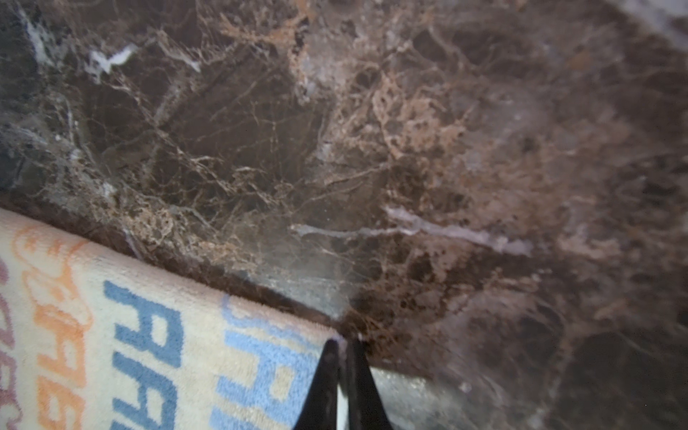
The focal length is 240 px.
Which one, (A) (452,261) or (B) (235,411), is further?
(B) (235,411)

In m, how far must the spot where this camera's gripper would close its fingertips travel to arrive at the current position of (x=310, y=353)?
0.013

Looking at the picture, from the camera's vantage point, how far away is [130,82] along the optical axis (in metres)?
0.107

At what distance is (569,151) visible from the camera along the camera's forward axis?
7.0 centimetres

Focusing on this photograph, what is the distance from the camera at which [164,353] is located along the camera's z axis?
0.375 ft

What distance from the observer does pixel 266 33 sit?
3.47 inches

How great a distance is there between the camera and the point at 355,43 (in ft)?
0.265

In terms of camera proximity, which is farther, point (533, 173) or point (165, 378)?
point (165, 378)

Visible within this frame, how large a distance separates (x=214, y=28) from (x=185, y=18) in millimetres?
14

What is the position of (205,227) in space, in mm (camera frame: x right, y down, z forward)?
(-61, 5, 107)

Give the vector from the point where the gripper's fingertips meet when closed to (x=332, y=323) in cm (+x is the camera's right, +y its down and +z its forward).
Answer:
(-0.3, -0.9, 0.4)

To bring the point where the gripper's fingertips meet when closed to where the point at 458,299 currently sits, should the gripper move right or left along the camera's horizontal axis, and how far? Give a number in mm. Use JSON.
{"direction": "right", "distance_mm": 41}

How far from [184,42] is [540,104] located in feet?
0.426

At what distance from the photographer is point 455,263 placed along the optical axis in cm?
8.3

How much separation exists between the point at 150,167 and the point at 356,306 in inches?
4.31

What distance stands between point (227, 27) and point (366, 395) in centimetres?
12.6

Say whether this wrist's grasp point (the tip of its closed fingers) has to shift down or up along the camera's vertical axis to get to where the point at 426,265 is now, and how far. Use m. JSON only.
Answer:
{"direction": "up", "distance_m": 0.034}

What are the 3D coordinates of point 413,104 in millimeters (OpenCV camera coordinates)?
(23, -34, 79)

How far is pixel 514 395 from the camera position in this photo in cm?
8.4

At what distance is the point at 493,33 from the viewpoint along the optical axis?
0.071m

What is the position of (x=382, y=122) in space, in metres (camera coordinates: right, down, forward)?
(0.013, -0.030, 0.082)

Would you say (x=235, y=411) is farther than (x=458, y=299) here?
Yes

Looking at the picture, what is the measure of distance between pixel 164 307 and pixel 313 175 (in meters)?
0.091

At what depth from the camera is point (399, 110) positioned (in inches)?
3.16

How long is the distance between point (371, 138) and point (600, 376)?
0.337ft
